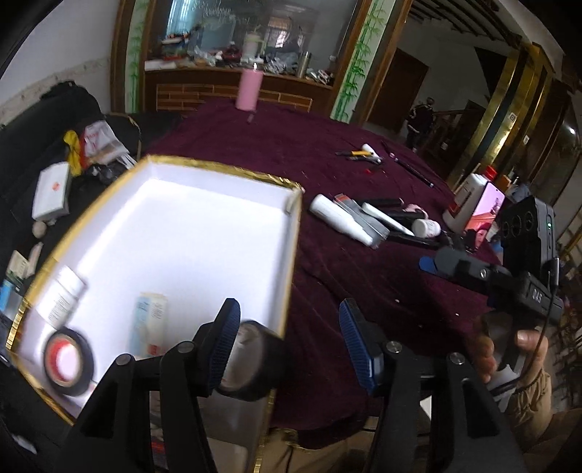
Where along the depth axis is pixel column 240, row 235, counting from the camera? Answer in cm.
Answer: 25.3
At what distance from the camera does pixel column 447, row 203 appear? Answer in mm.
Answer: 545
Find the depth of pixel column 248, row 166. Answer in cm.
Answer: 37.8
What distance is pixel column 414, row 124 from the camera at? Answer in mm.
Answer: 2664
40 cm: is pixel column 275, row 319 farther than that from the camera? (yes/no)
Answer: no
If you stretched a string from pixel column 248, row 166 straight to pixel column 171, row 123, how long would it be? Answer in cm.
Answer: 98.0
